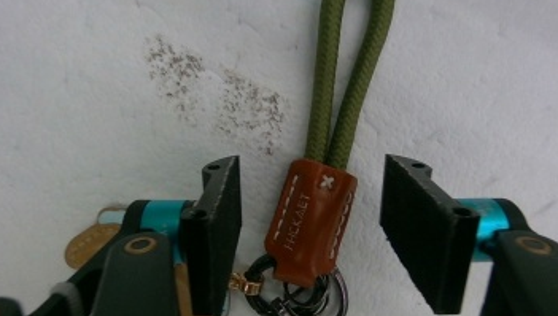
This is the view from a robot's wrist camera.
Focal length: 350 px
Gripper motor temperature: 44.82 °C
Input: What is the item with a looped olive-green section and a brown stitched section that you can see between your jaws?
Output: A keychain
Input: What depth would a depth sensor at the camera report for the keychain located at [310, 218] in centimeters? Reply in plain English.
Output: 10.8 cm from the camera.
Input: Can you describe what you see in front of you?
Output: A keychain with a green cord loop, a brown leather piece and dark metal rings lies on a white surface with some dark specks on it. My black gripper jaws with teal parts are on either side of it, and a brass-coloured tag is partly visible at the lower left.
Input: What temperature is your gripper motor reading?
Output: 44.82 °C
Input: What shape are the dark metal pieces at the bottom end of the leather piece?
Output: Round rings
